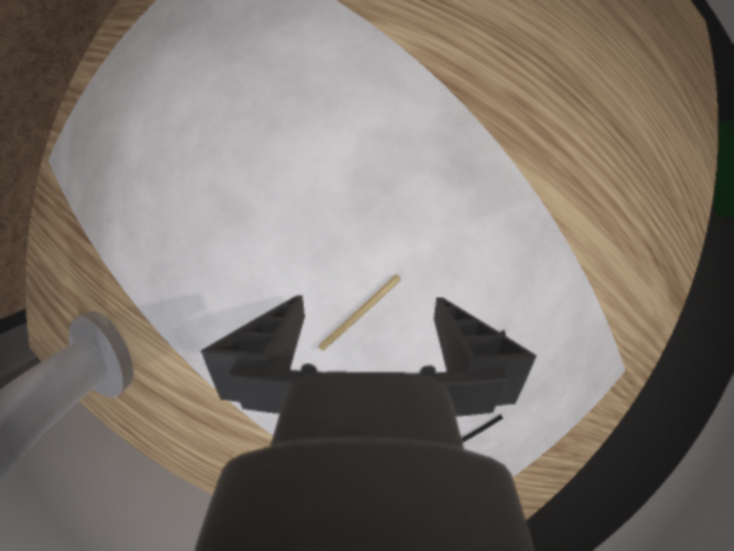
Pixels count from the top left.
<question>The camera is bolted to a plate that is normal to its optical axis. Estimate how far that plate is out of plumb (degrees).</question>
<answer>78</answer>
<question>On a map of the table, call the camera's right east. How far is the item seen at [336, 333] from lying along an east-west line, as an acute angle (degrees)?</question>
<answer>44</answer>
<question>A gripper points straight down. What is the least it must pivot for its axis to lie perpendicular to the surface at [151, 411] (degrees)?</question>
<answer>0</answer>
